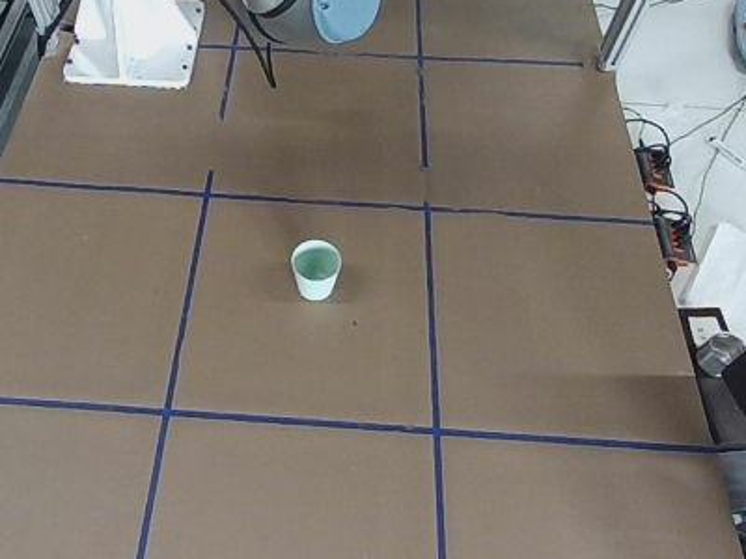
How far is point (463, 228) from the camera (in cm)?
121.7
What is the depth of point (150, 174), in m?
1.28
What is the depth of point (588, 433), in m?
1.01
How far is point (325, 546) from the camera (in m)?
0.92
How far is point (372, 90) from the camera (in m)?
1.41
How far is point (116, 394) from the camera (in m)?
1.04
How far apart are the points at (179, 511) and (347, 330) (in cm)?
36.5
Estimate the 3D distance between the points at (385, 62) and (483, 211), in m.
0.42
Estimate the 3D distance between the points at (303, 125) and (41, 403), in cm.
68.5
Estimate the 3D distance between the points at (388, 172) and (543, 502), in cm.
61.1
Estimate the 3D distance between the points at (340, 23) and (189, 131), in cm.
60.9
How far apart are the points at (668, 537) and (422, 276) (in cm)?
49.8
